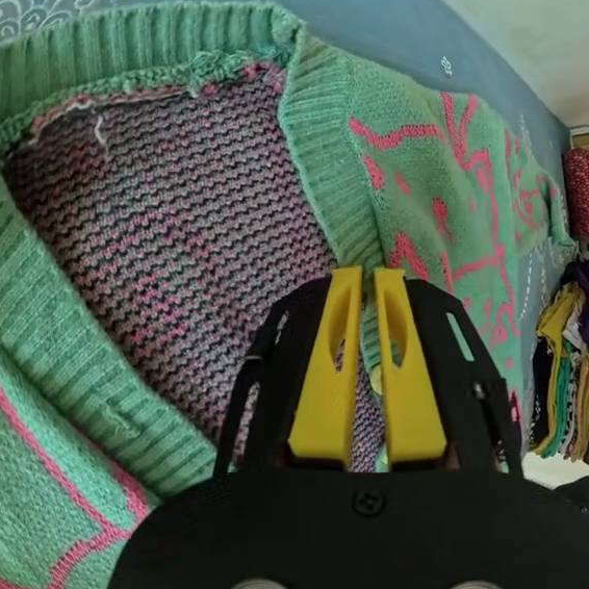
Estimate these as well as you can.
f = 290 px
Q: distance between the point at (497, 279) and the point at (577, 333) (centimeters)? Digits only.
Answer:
37.2
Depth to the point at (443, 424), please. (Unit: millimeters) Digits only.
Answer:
62
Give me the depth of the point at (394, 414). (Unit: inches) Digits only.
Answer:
2.7
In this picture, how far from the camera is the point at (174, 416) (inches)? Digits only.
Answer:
4.8
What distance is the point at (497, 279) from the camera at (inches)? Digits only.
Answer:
10.5
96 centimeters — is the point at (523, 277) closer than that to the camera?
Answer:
Yes.
